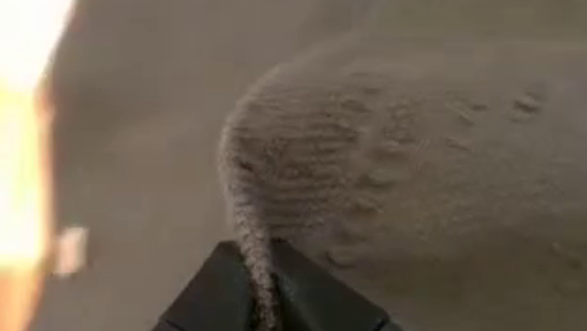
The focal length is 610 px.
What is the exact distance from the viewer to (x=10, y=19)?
0.436 metres

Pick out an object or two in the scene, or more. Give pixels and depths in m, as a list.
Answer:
- towel [253,245]: 0.099 m

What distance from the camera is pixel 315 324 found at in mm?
74

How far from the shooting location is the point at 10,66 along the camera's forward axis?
41.1cm

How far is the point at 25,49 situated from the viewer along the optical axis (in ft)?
1.358

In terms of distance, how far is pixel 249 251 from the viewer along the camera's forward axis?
9.7 centimetres

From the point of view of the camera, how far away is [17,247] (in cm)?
39.5
